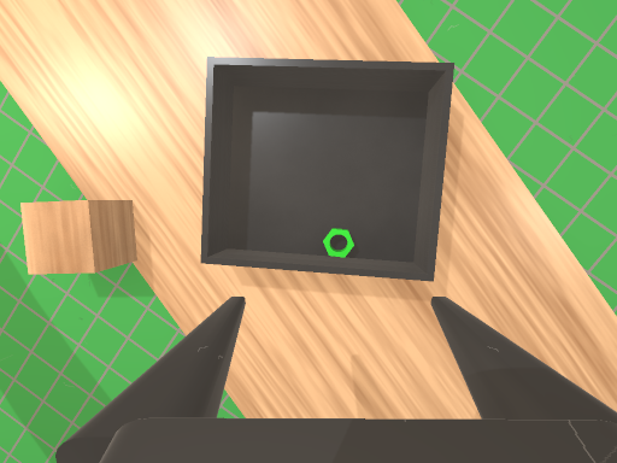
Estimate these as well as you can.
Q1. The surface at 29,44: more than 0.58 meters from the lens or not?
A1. no

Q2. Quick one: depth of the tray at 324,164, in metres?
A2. 0.250

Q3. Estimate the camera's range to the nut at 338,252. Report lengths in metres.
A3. 0.245

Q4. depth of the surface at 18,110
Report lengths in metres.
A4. 0.274

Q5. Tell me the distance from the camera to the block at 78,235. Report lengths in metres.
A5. 0.225

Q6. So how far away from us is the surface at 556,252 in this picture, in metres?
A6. 0.244

